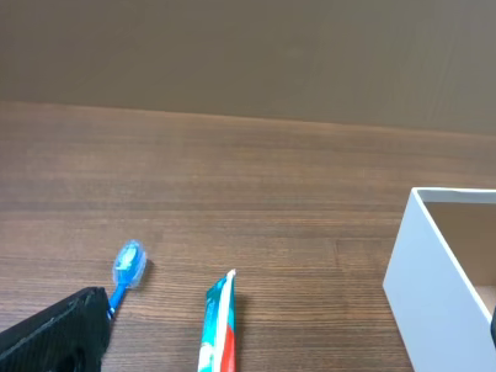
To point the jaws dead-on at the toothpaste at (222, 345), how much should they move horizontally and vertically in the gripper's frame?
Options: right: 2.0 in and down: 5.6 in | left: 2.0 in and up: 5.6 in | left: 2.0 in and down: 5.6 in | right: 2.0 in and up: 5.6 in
left: 2.0 in and down: 5.6 in
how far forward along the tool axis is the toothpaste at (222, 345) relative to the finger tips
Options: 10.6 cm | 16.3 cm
10.6 cm
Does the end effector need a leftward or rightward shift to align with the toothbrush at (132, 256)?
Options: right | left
left
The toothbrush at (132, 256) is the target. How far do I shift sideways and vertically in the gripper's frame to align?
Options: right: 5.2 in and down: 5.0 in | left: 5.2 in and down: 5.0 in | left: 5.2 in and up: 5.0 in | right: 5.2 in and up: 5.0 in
left: 5.2 in and down: 5.0 in
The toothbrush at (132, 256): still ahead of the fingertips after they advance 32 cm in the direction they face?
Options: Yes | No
No
